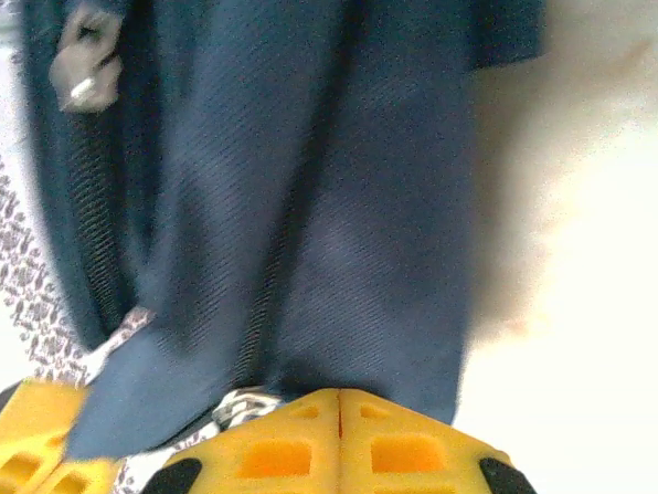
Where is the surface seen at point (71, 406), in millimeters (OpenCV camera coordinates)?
(-97, 60, 162)

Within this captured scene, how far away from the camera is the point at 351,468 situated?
63 mm

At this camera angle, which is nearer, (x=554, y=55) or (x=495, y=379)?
(x=554, y=55)

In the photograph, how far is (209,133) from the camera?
79 millimetres

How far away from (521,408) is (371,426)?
4.82 inches

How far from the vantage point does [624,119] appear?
0.350 ft

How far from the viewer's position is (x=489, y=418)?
0.187 m

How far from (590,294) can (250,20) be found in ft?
0.395

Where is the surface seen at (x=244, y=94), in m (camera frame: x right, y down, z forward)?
(-0.015, -0.027, 0.078)

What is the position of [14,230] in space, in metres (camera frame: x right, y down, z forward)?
(-0.490, -0.026, 0.677)

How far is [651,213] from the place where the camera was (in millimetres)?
109

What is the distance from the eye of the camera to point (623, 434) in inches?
5.36

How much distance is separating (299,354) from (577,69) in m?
0.102

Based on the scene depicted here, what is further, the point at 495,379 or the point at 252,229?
the point at 495,379

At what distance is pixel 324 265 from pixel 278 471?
43mm

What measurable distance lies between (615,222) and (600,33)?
49 millimetres

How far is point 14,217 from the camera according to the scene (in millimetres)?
678

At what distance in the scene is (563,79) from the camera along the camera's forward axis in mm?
115

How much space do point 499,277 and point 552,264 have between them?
2.2cm

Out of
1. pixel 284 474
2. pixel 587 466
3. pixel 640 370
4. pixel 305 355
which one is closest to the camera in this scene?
pixel 284 474

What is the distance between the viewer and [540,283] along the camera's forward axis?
0.469 ft

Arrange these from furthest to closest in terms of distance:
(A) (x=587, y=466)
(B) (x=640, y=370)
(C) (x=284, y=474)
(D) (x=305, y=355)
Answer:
(A) (x=587, y=466)
(B) (x=640, y=370)
(D) (x=305, y=355)
(C) (x=284, y=474)

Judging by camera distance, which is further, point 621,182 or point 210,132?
point 621,182
